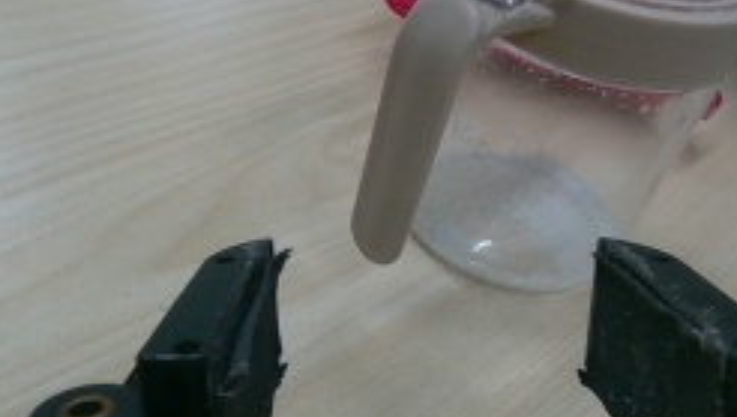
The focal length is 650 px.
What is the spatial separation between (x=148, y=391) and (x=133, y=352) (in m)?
0.103

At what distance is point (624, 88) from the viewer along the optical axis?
150mm

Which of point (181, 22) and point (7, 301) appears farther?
point (181, 22)

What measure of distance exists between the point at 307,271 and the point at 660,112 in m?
0.106

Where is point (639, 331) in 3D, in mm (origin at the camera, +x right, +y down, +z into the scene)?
(36, 17, 86)

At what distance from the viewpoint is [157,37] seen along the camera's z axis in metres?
0.280

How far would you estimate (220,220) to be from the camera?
20.5 cm

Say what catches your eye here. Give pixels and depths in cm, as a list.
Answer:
- jar (564, 118): 15.9 cm

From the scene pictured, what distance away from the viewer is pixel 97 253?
0.188m

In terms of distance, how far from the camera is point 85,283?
180mm

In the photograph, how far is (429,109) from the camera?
0.462 feet

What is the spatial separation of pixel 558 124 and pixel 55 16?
0.732 ft

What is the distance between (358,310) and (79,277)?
0.078m

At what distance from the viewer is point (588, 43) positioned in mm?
143

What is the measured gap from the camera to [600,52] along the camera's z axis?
14.4cm

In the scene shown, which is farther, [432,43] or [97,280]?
[97,280]

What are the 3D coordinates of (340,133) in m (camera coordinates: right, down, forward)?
(-0.010, -0.028, 0.248)

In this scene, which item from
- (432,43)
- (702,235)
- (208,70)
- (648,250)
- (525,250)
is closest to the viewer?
(648,250)
